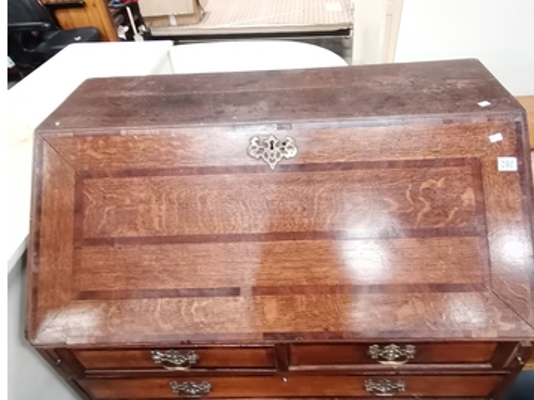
Q1. How far from the camera would you say the wooden panel inlay @ (284, 203) is? A rough figure will do.
A1. 863 millimetres.

Q2. For this photo, is the wooden drawer @ (290, 385) or the cardboard box closer to the camera?
A2. The wooden drawer.

Q3. Ignoring perspective, which is bigger, the wooden panel inlay @ (284, 203) or the wooden drawer @ (290, 385)?
A3. The wooden drawer.

